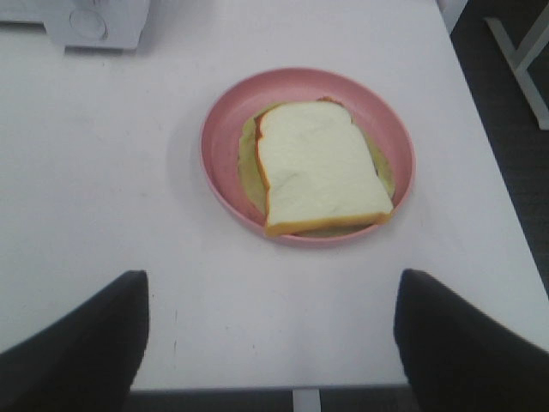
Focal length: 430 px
The surface at (x=406, y=319) is at a depth of 11.4 centimeters.
From the lens, the surface at (x=479, y=260) is about 39.9 centimeters away.
The surface at (x=505, y=202) lies at a distance from the surface at (x=406, y=319) of about 38.1 centimeters.
From where the picture was taken, the surface at (x=431, y=142) is about 47.1 centimeters away.
The surface at (x=155, y=131) has a depth from the camera of 44.5 centimeters.
